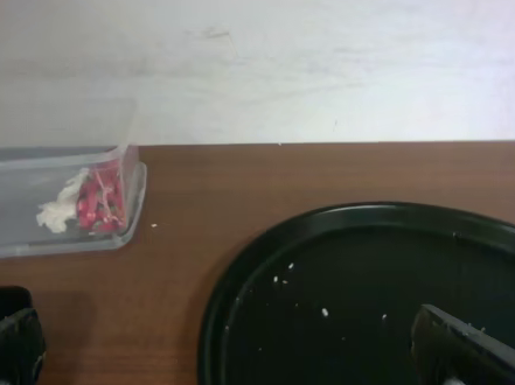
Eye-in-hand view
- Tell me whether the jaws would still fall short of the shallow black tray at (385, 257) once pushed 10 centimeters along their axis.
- Yes.
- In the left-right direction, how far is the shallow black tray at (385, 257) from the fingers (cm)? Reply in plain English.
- In the left-right direction, the shallow black tray at (385, 257) is displaced from the claw by 15.2 centimeters right.
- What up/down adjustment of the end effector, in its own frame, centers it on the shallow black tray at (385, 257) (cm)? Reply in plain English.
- For the arm to point straight at the shallow black tray at (385, 257), its up/down shift in the end effector's frame is 14.6 centimeters down.
